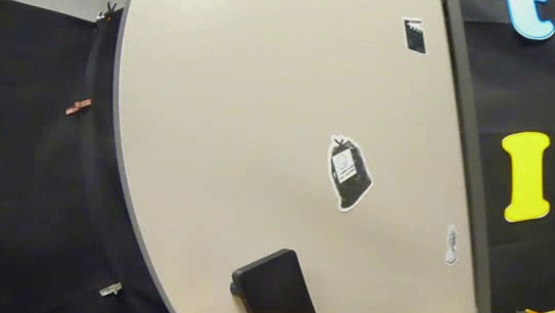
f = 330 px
How far from the camera would you say the surface at (520, 133) is? Use a full sentence.

The surface at (520, 133) appears at a camera distance of 0.824 m.

the surface at (461, 191) further than 0.16 m from cam
(Y/N)

Y

Tell me the distance from the camera to the surface at (458, 205). Use a full sentence.

The surface at (458, 205) appears at a camera distance of 0.342 m.

Out of the surface at (443, 252) and the surface at (498, 208), which is closer in? Use a full sentence.

In the depth comparison of the surface at (443, 252) and the surface at (498, 208), the closer one is the surface at (443, 252).

Along the viewing direction, how far away is the surface at (520, 242)? Use a full sentence.

The image puts the surface at (520, 242) at a depth of 0.844 m.

Can you tell how far the surface at (535, 140) is from the camera? Use a full sentence.

The surface at (535, 140) lies at roughly 0.811 m from the camera.

how far is it the surface at (535, 140) to the surface at (520, 242)
Use a full sentence.

A straight line from the surface at (535, 140) to the surface at (520, 242) would be 0.406 m long.

How much is the distance from the surface at (520, 133) to the surface at (458, 205)? Use a full sentence.

Going straight from the surface at (520, 133) to the surface at (458, 205) covers 0.728 m.

